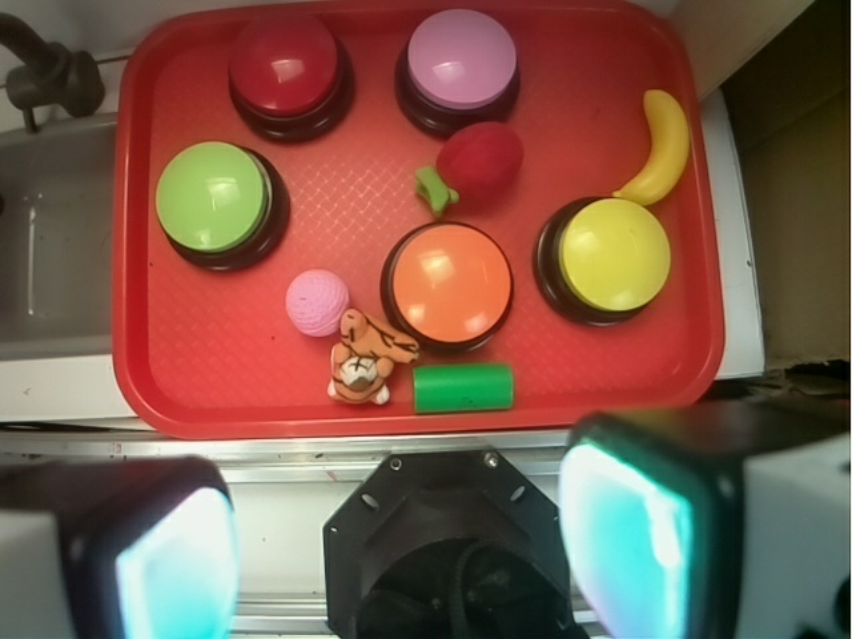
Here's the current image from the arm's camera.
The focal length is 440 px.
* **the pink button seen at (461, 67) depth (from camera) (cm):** 27.6
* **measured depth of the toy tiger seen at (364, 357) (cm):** 27.1
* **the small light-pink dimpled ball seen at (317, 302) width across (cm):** 3.6
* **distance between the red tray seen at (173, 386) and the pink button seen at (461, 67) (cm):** 28.2
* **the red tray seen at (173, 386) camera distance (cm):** 29.0
